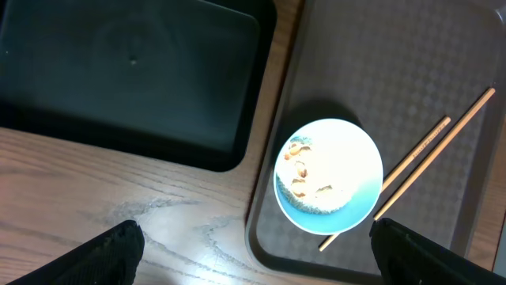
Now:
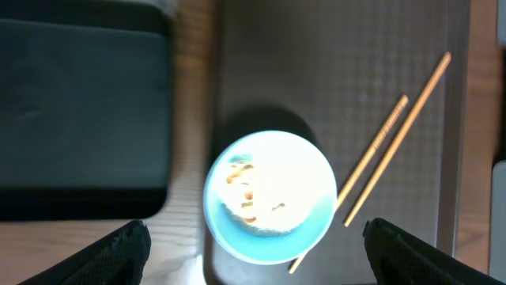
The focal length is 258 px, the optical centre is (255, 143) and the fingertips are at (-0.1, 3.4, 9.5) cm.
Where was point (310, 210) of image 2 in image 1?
[351, 197]
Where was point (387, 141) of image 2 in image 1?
[425, 153]
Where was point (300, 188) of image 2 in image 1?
[347, 176]
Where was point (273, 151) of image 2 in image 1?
[331, 139]
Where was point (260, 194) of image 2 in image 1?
[313, 174]
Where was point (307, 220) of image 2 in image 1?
[346, 206]
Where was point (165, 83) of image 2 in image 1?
[253, 62]
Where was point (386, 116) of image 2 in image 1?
[428, 131]
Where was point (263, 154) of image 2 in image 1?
[324, 140]
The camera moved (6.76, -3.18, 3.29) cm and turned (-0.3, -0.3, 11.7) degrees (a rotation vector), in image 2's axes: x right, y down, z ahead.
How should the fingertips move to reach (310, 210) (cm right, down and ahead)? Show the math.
Match in image 1: (351, 197)
Lens distortion: small
Without the rotation = (351, 197) rotated by (0.3, 0.3, -11.7) degrees = (361, 175)
Disparity in x = 361 - 310 = 51 px
Pixels from centre = 361 - 255 = 106 px
Depth = (focal length * move right - pixels from centre * move ahead) / disparity = (258 * 6.76 - 106 * 3.29) / 51 = (1744.08 - 348.74) / 51 = 1395.34 / 51 = 27.4 cm
Right of the camera = (x - centre x) * depth / focal length = (310 - 255) * 27.4 / 258 = 5.8 cm
Down from the camera = (y - centre y) * depth / focal length = (210 - 143) * 27.4 / 258 = 7.1 cm
From the fingertips = (right, down, depth) - fingertips = (5.8, 7.1, 27.4) - (-0.1, 3.4, 9.5) = (5.9, 3.7, 17.9) cm
Would closing now pinch that exact spot? no
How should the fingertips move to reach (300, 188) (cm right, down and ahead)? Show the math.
Match in image 1: (347, 176)
Lens distortion: small
Without the rotation = (347, 176) rotated by (0.3, 0.3, -11.7) degrees = (353, 155)
Disparity in x = 353 - 300 = 53 px
Pixels from centre = 353 - 255 = 98 px
Depth = (focal length * move right - pixels from centre * move ahead) / disparity = (258 * 6.76 - 98 * 3.29) / 53 = (1744.08 - 322.42) / 53 = 1421.66 / 53 = 26.8 cm
Right of the camera = (x - centre x) * depth / focal length = (300 - 255) * 26.8 / 258 = 4.7 cm
Down from the camera = (y - centre y) * depth / focal length = (188 - 143) * 26.8 / 258 = 4.7 cm
From the fingertips = (right, down, depth) - fingertips = (4.7, 4.7, 26.8) - (-0.1, 3.4, 9.5) = (4.8, 1.3, 17.3) cm
Would closing now pinch that exact spot? no
